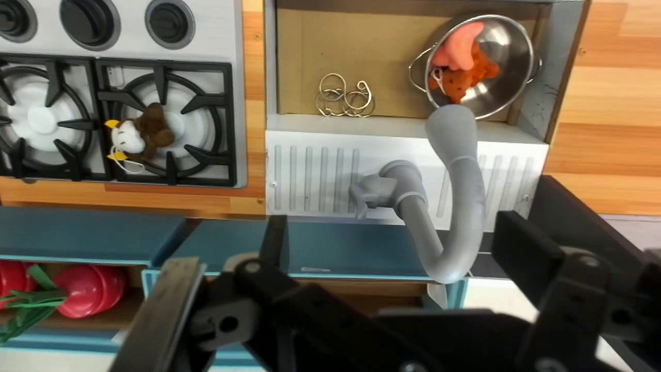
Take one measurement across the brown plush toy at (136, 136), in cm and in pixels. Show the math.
Physical size ≈ 5.7 cm
Endpoints: (112, 146), (167, 125)
Size in the image = sqrt((167 - 112)^2 + (146 - 125)^2) = 59 px
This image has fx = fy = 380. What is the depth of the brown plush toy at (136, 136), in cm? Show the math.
Depth = focal length * physical size / size in the image = 380 * 5.7 / 59 = 36.7 cm
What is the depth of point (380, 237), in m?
0.38
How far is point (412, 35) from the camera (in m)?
0.47
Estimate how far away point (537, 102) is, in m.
0.45
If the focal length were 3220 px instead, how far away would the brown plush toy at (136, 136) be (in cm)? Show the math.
Depth = focal length * physical size / size in the image = 3220 * 5.7 / 59 = 311.1 cm
